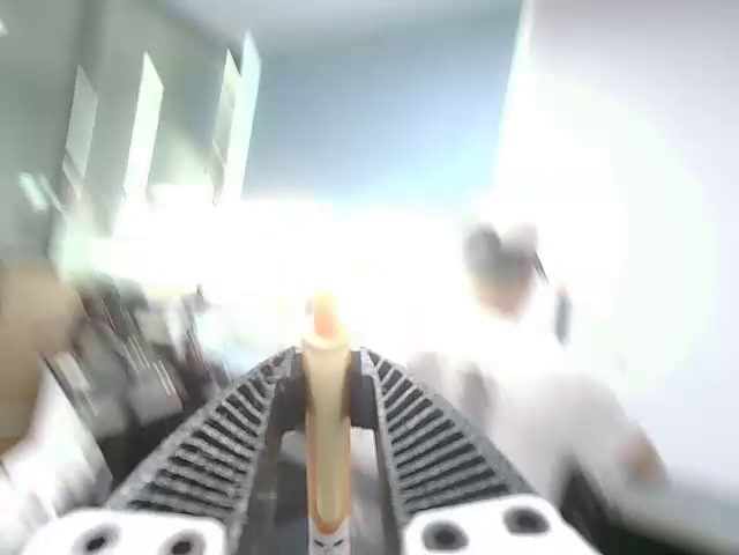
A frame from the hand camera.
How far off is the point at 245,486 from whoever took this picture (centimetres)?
8.4 centimetres
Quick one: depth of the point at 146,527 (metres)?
0.072 metres
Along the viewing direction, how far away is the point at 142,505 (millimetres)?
80 millimetres
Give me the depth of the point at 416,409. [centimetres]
10.5 centimetres
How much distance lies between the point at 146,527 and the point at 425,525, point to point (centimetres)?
3.9 centimetres
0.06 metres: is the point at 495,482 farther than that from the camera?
yes
